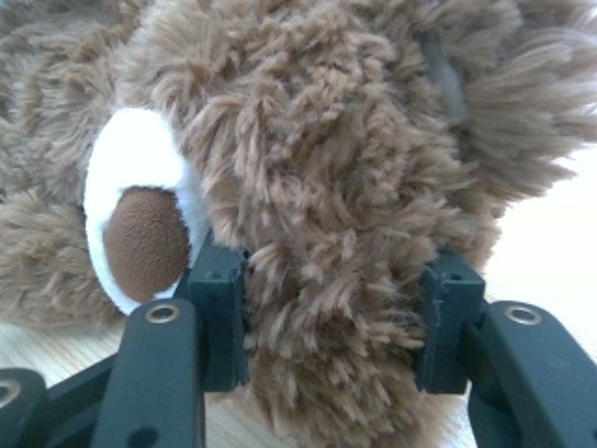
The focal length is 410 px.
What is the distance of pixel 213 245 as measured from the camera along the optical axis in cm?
8.6

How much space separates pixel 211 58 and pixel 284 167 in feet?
0.090

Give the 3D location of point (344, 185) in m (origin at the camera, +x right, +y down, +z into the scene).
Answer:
(0.009, -0.008, 0.081)

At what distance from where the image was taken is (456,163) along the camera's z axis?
0.272 ft

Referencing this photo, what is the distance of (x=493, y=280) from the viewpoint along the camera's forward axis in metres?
0.161

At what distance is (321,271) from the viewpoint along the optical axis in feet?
0.263

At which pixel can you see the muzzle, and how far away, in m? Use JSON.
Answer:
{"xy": [140, 224], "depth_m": 0.119}

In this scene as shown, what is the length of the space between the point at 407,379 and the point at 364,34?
0.230 ft

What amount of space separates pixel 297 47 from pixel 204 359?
0.061 m

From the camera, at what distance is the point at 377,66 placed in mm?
78

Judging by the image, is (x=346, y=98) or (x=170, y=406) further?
(x=346, y=98)

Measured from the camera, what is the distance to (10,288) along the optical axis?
14.0cm

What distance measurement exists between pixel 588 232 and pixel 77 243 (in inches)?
8.01

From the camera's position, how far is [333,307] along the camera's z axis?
8.0 cm

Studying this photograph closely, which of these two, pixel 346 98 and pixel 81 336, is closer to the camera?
pixel 346 98

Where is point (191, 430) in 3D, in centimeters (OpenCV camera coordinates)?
(-1.3, 2.5, 4.8)

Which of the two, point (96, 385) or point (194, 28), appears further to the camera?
point (194, 28)

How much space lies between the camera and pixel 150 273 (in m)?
0.102
